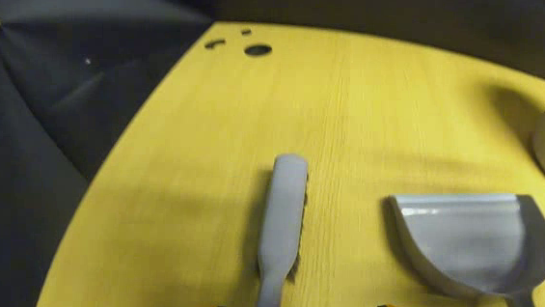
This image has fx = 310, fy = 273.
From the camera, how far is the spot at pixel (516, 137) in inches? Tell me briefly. About 16.3 inches from the camera.
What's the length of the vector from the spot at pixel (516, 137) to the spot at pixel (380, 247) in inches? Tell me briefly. Straight line: 14.4 inches.
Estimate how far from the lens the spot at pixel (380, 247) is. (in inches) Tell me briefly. About 11.5 inches.
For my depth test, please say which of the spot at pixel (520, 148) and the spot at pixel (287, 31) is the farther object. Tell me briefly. The spot at pixel (287, 31) is further.
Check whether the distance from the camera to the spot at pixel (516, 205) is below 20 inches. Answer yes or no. yes
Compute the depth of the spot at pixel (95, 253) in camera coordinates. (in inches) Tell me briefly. It's about 11.4 inches away.
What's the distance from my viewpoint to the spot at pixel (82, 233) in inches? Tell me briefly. Its depth is about 12.1 inches.
